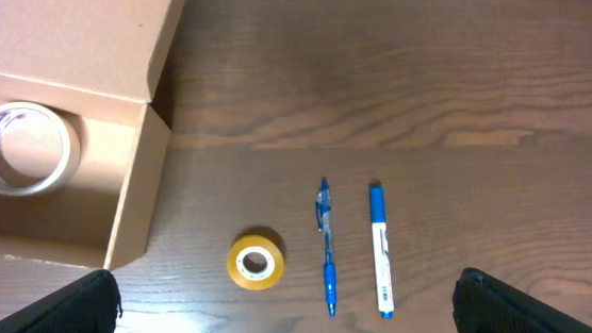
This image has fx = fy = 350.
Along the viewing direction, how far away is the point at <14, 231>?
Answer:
32.6 centimeters
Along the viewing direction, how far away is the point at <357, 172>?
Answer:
39.1 centimeters
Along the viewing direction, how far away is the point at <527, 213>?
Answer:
41.8 centimeters
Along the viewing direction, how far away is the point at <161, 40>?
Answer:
27.7 centimeters
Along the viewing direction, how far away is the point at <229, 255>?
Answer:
34.7 centimeters
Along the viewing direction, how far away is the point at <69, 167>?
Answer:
32.6 centimeters
